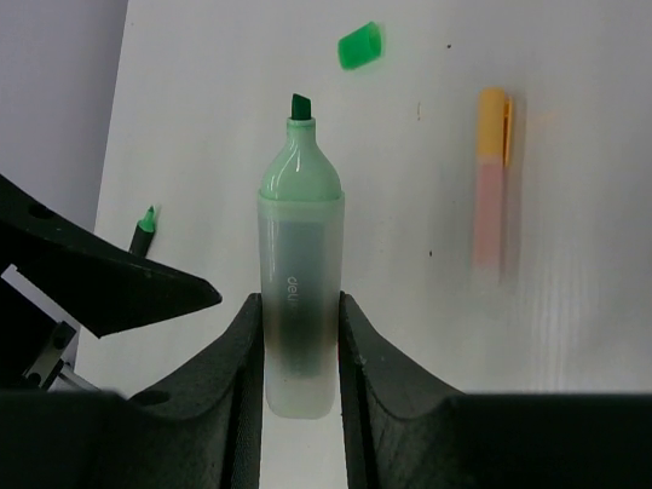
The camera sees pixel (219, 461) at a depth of 6 centimeters.
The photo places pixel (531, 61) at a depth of 27 centimeters.
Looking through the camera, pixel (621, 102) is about 24 centimeters away.
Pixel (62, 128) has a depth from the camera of 68 centimeters.
